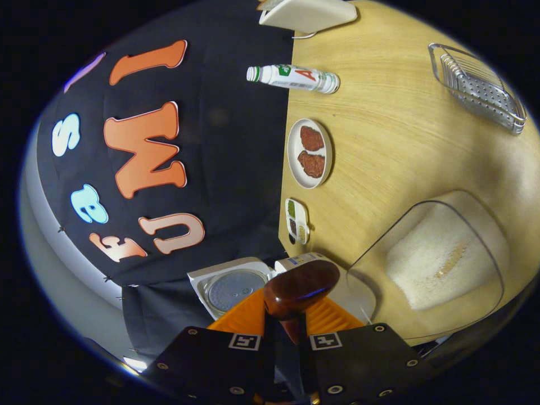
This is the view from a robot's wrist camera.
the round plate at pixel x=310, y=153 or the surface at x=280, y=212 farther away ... The surface at x=280, y=212
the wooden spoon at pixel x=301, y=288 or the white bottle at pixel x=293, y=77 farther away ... The white bottle
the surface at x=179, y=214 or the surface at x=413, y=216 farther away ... The surface at x=179, y=214
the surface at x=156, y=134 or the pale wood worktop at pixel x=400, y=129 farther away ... The surface at x=156, y=134
